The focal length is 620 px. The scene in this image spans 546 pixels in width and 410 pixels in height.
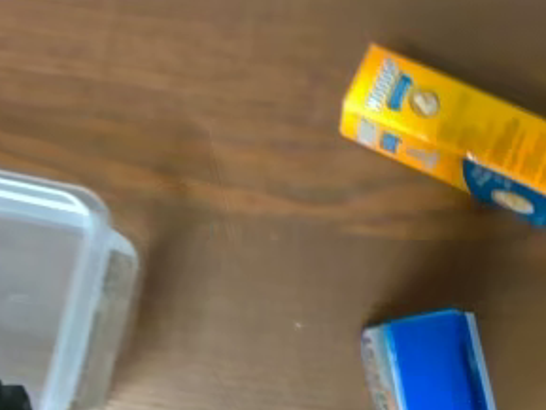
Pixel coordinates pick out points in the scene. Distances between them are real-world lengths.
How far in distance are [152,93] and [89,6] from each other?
0.078 m

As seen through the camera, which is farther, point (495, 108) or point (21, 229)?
point (21, 229)

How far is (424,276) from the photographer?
372mm

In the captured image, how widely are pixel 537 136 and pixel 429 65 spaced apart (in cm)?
10.2

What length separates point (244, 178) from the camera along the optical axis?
39.6 centimetres

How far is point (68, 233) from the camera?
0.396 metres

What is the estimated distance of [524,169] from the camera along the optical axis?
1.065ft

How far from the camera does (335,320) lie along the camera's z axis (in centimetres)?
37.1

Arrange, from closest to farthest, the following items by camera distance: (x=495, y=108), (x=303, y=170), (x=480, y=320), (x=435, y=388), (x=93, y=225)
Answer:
1. (x=435, y=388)
2. (x=93, y=225)
3. (x=495, y=108)
4. (x=480, y=320)
5. (x=303, y=170)

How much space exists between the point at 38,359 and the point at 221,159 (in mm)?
165

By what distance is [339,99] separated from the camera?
1.319ft

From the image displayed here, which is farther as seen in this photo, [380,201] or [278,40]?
[278,40]

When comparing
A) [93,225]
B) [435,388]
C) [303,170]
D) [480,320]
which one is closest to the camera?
[435,388]

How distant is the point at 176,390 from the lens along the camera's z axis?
1.214 ft

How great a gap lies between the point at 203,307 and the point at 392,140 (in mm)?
152

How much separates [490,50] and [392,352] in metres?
0.273

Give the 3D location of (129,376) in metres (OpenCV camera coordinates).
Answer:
(-0.085, 0.103, 0.374)

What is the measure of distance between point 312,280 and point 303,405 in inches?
2.92

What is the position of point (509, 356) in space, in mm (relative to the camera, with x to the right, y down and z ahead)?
(143, 91, 357)

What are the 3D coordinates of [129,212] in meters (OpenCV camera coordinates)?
(-0.090, 0.005, 0.396)

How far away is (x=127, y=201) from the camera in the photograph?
0.398m

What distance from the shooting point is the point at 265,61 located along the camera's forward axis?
412mm

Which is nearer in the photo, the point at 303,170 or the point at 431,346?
the point at 431,346
